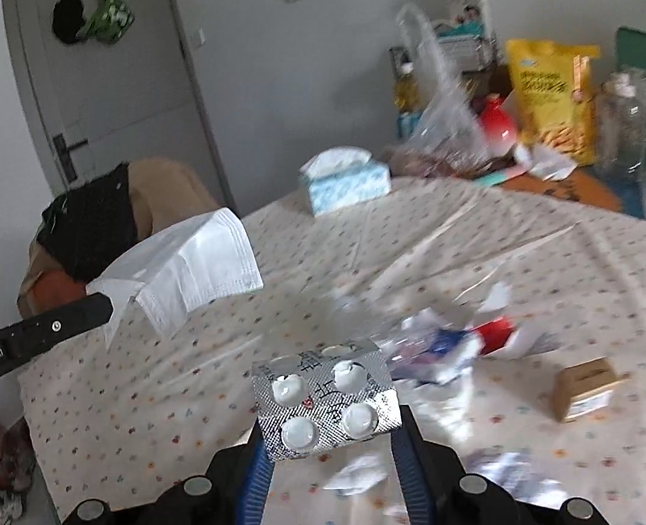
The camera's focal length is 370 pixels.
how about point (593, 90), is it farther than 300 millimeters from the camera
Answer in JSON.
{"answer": true}
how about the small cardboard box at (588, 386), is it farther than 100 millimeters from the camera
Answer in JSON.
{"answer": true}
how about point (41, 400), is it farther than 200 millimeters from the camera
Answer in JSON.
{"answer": true}
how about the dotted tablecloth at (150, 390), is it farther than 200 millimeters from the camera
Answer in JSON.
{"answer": true}
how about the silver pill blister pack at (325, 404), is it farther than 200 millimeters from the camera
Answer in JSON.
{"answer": false}
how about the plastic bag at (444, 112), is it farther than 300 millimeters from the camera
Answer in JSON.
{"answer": true}
